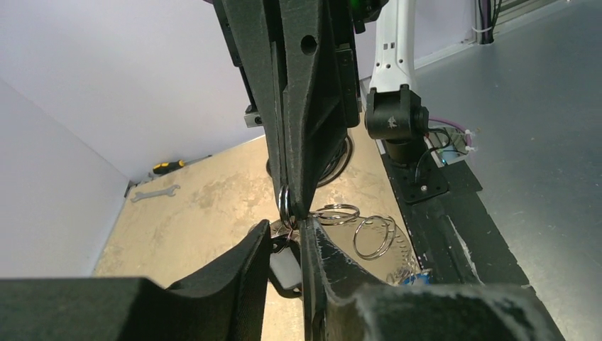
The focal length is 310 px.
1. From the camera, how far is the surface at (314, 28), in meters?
Around 0.140 m.
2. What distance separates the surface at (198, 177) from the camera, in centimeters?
Around 79.0 cm.
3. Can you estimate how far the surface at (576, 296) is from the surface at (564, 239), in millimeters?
Around 68 mm.
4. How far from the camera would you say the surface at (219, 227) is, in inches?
Around 25.0 in.
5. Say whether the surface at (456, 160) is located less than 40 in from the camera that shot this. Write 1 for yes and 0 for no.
1
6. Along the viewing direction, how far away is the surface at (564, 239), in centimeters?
Around 36.7 cm.
